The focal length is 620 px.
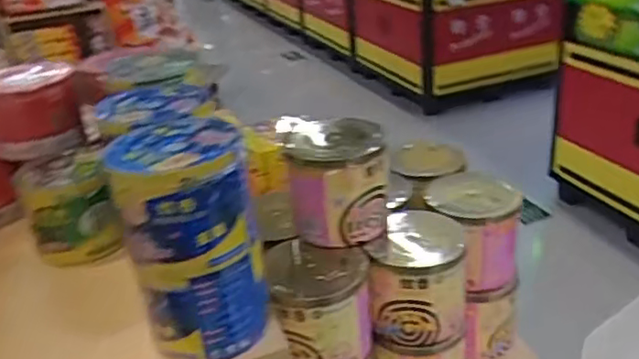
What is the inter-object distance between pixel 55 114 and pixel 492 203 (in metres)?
0.652

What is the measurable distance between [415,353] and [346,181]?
253 millimetres

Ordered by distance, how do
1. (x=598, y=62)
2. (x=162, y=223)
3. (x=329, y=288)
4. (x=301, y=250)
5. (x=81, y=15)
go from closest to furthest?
(x=162, y=223)
(x=329, y=288)
(x=301, y=250)
(x=598, y=62)
(x=81, y=15)

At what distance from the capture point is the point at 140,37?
8.918ft

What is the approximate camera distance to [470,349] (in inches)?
37.51

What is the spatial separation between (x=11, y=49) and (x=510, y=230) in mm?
2333

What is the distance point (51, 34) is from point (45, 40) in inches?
1.74

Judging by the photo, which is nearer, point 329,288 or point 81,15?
point 329,288

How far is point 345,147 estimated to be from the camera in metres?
0.810

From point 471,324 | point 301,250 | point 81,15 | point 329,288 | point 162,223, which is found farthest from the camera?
point 81,15

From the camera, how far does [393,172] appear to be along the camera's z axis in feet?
3.192

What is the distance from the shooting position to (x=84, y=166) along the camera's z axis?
2.810ft

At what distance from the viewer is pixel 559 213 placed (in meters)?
2.640

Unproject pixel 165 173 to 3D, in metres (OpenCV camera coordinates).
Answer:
(-0.135, -0.005, 0.546)

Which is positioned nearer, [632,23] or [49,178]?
[49,178]

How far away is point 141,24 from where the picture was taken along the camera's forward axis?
8.582 feet

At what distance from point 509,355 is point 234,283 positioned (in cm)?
53.2

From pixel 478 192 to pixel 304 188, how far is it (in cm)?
27.4

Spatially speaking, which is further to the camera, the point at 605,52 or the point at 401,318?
the point at 605,52

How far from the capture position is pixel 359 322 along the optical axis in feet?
2.509

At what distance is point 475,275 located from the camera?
897 millimetres

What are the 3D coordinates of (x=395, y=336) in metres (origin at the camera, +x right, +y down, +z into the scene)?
(0.101, 0.209, 0.826)

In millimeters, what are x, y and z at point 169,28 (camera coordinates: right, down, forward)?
(-679, -683, 2827)
